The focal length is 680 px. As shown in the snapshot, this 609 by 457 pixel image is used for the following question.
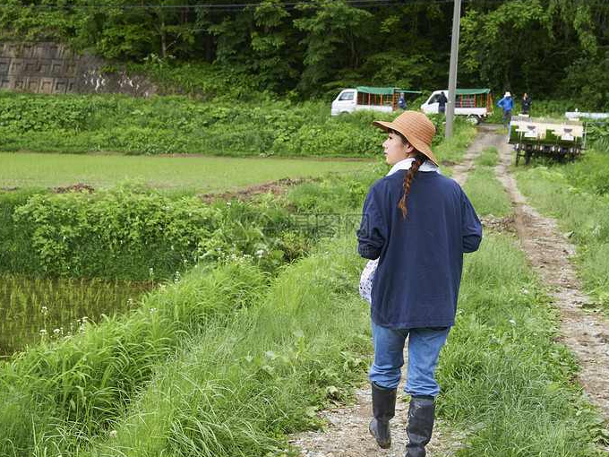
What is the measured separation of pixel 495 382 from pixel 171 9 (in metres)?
37.3

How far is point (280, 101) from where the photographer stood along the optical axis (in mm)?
33996

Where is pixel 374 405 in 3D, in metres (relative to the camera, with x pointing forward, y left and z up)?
(3.96, -0.41, -1.03)

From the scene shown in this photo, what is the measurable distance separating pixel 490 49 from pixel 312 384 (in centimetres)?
3730

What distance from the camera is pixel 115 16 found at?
36.9 meters

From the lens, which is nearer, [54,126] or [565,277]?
[565,277]

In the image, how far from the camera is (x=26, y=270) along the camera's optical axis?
11243mm

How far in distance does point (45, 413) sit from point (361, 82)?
34987 millimetres

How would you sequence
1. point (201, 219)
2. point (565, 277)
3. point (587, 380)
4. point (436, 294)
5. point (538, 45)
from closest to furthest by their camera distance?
point (436, 294)
point (587, 380)
point (565, 277)
point (201, 219)
point (538, 45)

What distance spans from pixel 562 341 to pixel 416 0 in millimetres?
34993

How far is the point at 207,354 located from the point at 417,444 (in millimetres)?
1938

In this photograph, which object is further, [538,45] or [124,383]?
[538,45]

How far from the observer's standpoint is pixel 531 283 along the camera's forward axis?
761 centimetres

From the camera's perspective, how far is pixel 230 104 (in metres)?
31.5

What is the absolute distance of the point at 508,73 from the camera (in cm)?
3943

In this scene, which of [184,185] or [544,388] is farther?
[184,185]

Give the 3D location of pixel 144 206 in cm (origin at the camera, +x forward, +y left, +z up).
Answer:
(1137, 266, 36)

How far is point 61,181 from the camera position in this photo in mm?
15912

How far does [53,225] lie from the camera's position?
37.6 ft

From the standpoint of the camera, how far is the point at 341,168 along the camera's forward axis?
70.8ft

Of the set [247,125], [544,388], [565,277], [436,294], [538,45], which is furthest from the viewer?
[538,45]

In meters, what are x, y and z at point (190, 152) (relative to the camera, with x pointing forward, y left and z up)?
(26.80, 4.48, 2.97)

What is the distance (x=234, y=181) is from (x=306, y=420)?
1280 centimetres
